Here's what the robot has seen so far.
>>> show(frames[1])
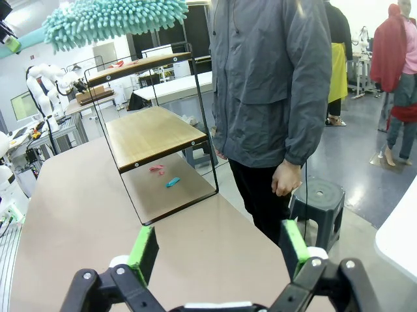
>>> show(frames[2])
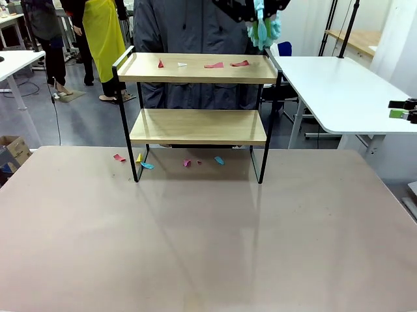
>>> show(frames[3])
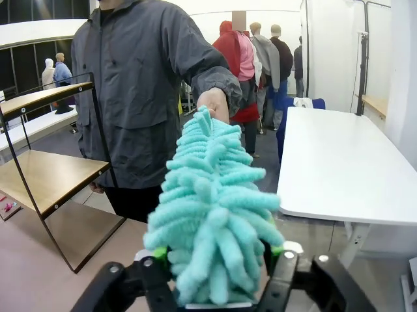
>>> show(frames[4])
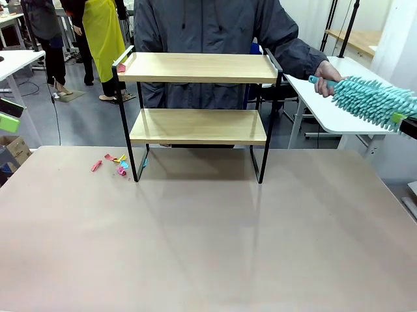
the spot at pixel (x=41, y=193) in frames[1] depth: 729 millimeters
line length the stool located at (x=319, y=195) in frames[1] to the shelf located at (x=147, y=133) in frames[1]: 949 millimeters
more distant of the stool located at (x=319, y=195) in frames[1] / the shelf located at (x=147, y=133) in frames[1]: the stool
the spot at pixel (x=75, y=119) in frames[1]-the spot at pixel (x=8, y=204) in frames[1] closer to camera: the spot at pixel (x=8, y=204) in frames[1]
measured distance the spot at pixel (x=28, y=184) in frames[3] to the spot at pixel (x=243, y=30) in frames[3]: 2158 millimeters
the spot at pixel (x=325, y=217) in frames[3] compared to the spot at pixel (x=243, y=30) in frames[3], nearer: the spot at pixel (x=325, y=217) in frames[3]
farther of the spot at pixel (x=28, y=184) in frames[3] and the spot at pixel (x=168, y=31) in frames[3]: the spot at pixel (x=168, y=31) in frames[3]
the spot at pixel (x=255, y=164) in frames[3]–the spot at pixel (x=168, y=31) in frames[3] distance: 2036 millimeters
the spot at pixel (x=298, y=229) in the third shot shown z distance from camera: 1603 millimeters
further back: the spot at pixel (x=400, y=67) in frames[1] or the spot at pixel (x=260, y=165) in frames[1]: the spot at pixel (x=400, y=67) in frames[1]
